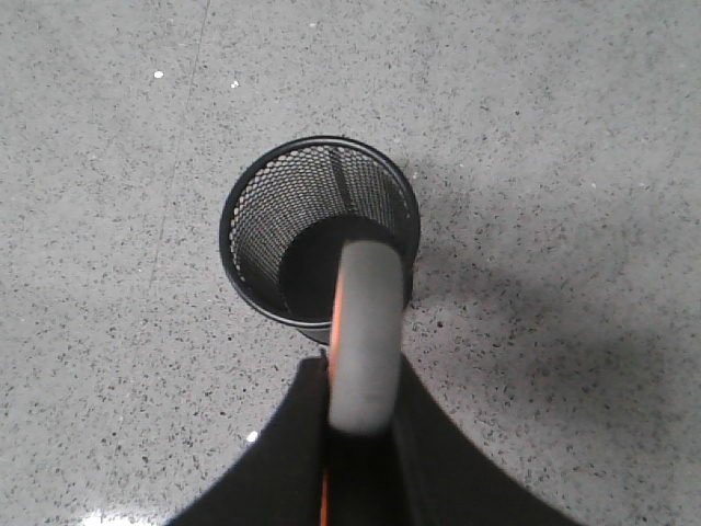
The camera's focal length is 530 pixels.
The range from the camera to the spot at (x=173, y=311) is 33.3 centimeters.
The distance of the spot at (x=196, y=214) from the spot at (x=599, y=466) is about 27.7 centimeters.
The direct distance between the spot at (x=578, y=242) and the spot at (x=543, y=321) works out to 5.3 centimeters.
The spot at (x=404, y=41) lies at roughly 37.7 centimeters from the camera.
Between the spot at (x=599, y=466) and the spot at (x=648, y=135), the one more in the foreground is the spot at (x=599, y=466).
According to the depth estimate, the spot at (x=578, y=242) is 31.9 centimeters from the camera.
